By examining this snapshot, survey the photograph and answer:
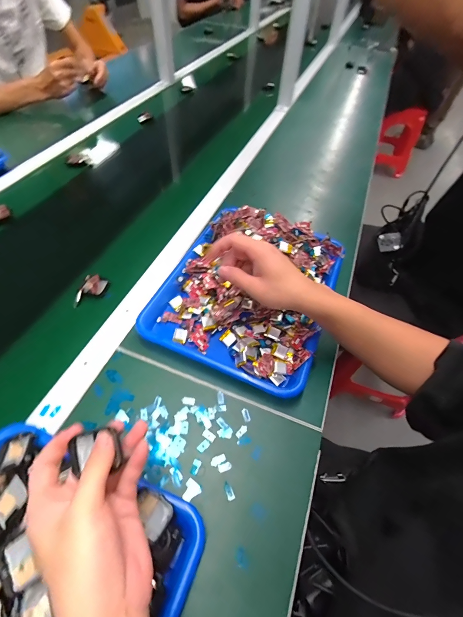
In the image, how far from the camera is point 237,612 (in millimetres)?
271

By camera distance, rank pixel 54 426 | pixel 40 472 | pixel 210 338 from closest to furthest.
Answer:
pixel 40 472, pixel 54 426, pixel 210 338

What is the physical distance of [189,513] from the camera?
11.71 inches

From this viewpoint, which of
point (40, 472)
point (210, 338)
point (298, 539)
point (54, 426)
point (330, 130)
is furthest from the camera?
point (330, 130)

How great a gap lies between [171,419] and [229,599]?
178mm

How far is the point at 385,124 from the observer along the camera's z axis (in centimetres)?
183.5

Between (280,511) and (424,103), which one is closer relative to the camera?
(280,511)

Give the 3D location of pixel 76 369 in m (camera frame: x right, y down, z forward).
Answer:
(-0.208, 0.082, 0.401)

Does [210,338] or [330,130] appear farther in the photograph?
[330,130]

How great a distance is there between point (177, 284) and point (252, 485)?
29.6 centimetres

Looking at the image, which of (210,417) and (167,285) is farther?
(167,285)

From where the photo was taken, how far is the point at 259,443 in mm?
363

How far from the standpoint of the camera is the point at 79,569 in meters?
0.185

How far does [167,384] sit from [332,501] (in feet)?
0.878

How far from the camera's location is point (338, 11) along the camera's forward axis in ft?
5.130

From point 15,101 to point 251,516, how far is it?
1.107 metres

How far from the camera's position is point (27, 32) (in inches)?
35.92

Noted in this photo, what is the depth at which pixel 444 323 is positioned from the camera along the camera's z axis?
773mm

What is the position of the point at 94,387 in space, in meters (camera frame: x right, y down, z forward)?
(-0.179, 0.103, 0.391)

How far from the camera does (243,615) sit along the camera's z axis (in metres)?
0.270

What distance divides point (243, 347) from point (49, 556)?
0.947 feet

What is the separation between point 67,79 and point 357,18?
1753 mm

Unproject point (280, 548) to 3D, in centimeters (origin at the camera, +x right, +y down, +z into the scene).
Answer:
(4.9, 24.1, 30.0)
